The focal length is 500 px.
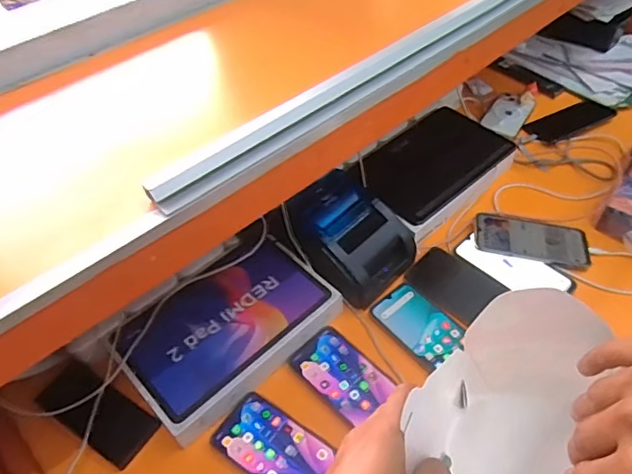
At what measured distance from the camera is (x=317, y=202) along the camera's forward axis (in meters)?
0.749

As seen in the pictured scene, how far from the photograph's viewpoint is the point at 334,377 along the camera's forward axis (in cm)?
64.4

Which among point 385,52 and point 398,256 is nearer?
point 385,52

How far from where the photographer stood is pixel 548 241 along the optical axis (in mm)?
749

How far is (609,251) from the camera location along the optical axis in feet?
2.382

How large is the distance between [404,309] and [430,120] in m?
0.399

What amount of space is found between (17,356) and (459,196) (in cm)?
63.6

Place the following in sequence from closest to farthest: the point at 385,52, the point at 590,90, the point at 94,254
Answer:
the point at 94,254 → the point at 385,52 → the point at 590,90

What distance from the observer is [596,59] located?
3.450 feet

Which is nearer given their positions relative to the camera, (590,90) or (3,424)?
(3,424)

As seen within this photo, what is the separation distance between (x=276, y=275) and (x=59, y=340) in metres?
0.316

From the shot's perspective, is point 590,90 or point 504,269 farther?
point 590,90

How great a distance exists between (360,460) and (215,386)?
0.382m

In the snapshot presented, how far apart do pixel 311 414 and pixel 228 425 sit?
10.2 cm

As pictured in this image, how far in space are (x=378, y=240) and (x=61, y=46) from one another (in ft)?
1.520

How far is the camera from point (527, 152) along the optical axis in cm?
91.4

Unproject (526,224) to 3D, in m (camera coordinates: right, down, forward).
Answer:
(0.334, -0.020, 0.772)

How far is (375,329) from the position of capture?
68.8cm

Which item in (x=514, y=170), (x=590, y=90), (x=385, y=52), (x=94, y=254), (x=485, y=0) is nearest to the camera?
(x=94, y=254)

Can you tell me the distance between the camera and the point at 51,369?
663 millimetres

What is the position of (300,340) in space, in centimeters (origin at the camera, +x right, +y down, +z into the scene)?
(-2.0, 13.7, 66.2)

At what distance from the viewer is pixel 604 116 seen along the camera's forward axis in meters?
0.948

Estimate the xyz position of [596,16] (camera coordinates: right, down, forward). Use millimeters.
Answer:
(585, -460, 1007)
